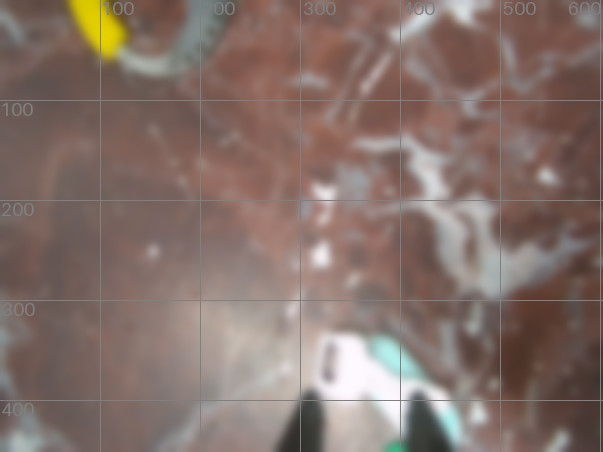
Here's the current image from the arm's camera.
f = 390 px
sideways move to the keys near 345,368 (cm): left by 0.4
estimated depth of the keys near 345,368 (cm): 15.5
